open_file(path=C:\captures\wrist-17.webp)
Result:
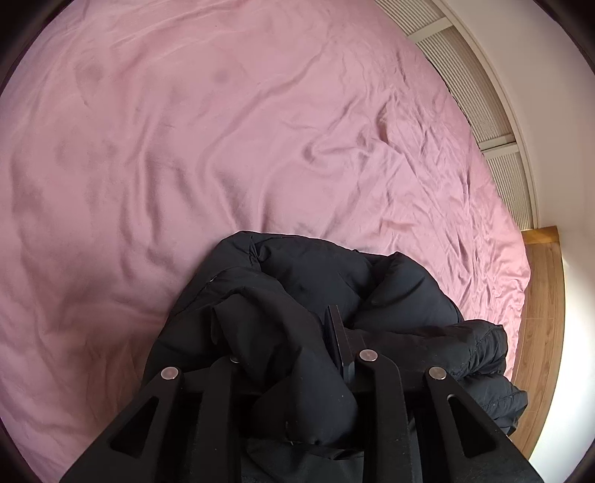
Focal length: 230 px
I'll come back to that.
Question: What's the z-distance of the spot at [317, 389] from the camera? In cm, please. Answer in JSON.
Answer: {"result_cm": 6.2}

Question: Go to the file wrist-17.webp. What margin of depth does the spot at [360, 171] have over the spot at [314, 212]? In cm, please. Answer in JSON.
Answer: {"result_cm": 4.2}

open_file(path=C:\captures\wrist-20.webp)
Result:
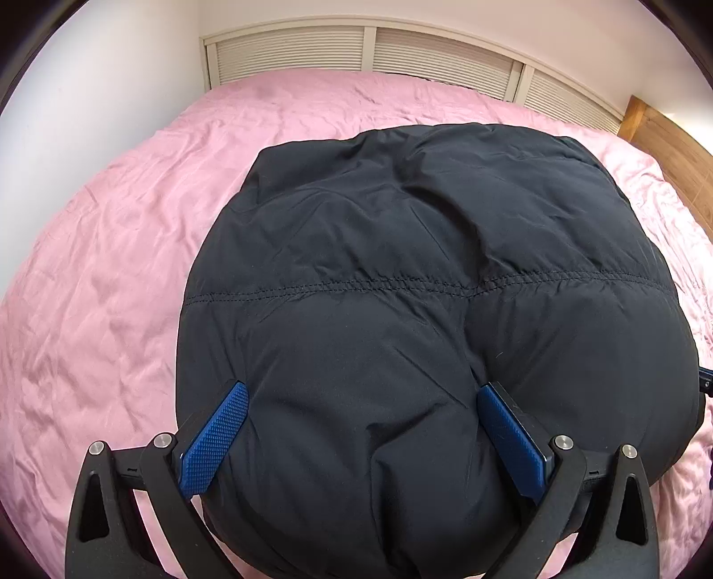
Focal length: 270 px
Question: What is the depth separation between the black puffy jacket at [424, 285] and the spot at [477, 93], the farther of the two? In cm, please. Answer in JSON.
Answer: {"result_cm": 59.6}

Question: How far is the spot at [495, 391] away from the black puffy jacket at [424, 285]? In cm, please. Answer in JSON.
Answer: {"result_cm": 5.8}

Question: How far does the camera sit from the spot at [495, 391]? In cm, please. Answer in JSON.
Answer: {"result_cm": 9.6}

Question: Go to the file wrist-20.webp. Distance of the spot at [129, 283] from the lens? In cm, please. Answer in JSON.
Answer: {"result_cm": 19.6}

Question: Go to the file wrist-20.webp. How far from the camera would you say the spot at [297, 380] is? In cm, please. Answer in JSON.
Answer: {"result_cm": 10.7}

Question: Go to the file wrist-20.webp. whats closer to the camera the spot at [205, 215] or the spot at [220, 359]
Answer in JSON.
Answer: {"result": "spot at [220, 359]"}

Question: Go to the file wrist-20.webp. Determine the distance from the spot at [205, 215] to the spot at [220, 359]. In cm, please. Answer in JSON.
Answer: {"result_cm": 20.7}

